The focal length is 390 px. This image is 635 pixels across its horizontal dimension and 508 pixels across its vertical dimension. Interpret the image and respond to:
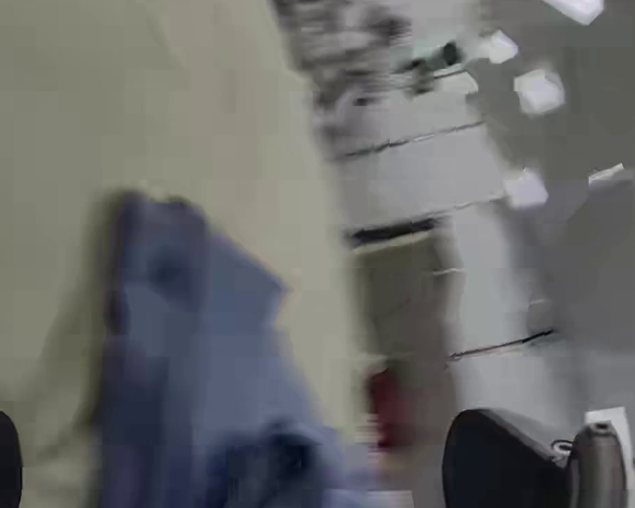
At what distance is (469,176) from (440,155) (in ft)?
1.211

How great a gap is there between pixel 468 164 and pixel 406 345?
8.293 feet

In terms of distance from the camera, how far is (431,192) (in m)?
3.259

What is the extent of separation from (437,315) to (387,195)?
6.733 feet

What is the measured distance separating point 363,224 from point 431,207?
58.0cm

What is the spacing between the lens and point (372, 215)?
3218mm

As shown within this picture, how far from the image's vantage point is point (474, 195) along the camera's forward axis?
3.147 metres

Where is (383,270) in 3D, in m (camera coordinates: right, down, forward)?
(0.266, 0.068, 1.581)

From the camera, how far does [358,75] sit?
260.3 cm

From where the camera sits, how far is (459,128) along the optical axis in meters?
3.683

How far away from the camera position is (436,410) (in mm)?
1201

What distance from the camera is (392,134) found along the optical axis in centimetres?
383.0

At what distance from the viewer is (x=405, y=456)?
1126 millimetres

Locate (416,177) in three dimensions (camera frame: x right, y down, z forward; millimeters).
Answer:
(894, -653, 3399)

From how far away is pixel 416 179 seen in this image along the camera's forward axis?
3387 millimetres

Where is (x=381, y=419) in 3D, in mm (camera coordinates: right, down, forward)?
(221, 531, 1209)
